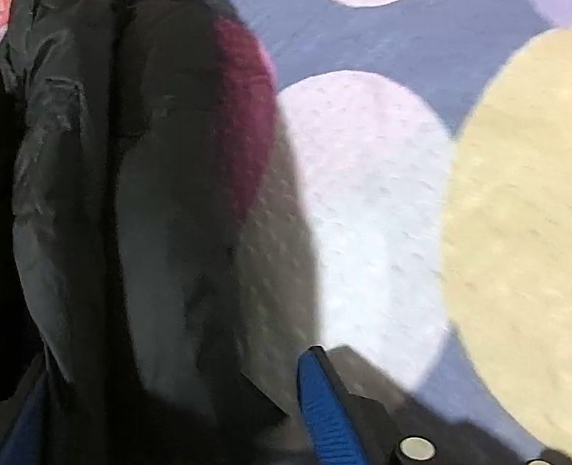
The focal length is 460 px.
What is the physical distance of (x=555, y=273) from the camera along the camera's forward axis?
0.287 ft

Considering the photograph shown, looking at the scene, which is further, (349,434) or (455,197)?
(455,197)

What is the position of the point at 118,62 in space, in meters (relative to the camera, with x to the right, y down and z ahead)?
(-0.057, -0.061, 0.146)

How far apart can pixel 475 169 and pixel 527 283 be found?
1.24 inches

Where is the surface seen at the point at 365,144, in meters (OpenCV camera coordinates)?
(0.024, -0.026, 0.133)

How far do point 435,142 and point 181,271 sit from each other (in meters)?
0.075

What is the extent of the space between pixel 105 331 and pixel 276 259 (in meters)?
0.055

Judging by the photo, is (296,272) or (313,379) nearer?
(313,379)

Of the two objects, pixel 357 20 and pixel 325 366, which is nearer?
pixel 325 366

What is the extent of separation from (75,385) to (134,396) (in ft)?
0.057

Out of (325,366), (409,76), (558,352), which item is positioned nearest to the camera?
(558,352)

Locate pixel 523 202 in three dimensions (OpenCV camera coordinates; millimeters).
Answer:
(57, -7, 97)

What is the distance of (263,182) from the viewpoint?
0.155 metres

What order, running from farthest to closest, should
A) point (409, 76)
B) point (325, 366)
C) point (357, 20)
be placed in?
point (357, 20)
point (409, 76)
point (325, 366)

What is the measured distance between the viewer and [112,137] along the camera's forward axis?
5.24 inches

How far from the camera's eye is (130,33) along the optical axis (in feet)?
0.505

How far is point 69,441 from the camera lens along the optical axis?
10.4cm

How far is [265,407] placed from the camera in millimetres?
119

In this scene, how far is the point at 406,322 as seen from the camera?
0.352ft

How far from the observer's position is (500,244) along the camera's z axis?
0.098 m

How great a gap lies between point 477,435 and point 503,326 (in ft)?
0.079

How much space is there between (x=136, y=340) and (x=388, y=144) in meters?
0.088

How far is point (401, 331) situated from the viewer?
10.7 centimetres
